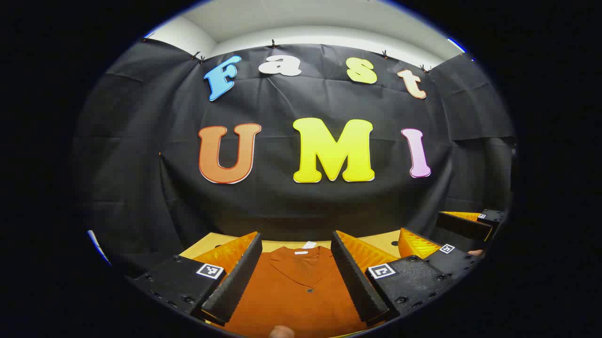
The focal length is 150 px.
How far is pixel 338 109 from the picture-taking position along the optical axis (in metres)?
0.61

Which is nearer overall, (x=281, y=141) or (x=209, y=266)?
(x=209, y=266)

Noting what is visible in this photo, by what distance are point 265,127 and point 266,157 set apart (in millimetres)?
151

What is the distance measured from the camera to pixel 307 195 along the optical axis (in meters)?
0.60

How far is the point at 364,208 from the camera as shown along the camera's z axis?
61.2 centimetres

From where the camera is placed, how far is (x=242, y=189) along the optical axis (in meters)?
0.61

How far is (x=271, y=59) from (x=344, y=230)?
1.09 meters

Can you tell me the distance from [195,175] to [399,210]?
1020 mm

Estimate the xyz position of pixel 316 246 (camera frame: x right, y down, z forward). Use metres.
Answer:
(0.076, 0.372, 0.590)

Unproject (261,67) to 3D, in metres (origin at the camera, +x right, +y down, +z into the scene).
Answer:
(-0.205, -0.646, 0.605)

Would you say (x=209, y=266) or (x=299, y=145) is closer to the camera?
(x=209, y=266)

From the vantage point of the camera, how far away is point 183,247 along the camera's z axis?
1.878ft

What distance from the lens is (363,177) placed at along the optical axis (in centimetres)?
59.8

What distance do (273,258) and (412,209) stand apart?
2.402ft

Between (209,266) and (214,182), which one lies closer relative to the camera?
(209,266)

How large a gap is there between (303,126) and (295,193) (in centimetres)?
31.6

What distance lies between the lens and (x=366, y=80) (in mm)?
619

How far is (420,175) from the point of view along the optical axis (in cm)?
59.5

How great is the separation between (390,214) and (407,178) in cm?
21.6

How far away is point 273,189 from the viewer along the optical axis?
0.60 meters

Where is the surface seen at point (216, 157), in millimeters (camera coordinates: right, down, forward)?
(-375, -77, 608)
